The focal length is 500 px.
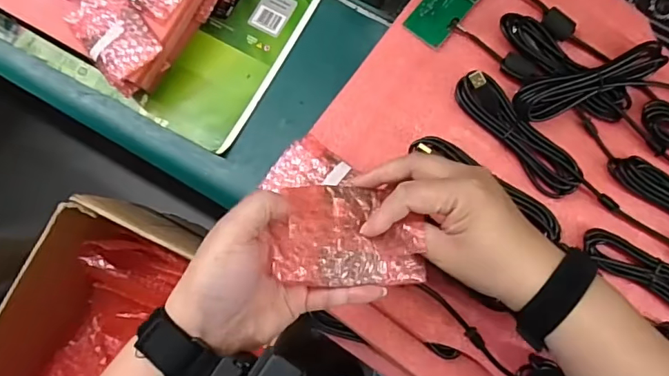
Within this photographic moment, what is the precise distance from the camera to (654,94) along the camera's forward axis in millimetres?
457

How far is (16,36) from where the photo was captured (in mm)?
700

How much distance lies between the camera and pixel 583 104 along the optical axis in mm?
457

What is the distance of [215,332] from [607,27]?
17.32 inches

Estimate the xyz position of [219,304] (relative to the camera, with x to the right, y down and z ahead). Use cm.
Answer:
(-6.8, 7.0, 31.5)

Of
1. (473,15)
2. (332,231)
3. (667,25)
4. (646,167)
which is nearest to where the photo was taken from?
(332,231)

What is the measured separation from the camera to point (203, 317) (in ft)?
1.02

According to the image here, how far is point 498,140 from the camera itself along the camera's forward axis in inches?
18.11

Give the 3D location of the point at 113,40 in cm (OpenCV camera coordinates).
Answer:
(-25.1, -17.0, 60.1)

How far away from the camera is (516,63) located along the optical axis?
0.46 metres

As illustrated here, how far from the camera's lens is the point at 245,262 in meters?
0.32

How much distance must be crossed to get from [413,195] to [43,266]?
0.50 metres

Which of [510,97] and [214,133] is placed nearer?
[510,97]

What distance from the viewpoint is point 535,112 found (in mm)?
446

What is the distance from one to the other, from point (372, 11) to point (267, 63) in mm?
155

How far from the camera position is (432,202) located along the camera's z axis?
31.6 centimetres

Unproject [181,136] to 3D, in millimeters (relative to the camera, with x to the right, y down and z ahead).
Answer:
(-189, -66, 650)

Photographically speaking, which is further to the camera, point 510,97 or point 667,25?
point 667,25

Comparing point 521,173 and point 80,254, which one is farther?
point 80,254

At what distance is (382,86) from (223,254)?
10.01 inches

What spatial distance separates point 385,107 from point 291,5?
0.26m

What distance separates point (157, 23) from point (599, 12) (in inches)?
19.18

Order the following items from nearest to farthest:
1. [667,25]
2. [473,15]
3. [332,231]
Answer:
[332,231], [473,15], [667,25]
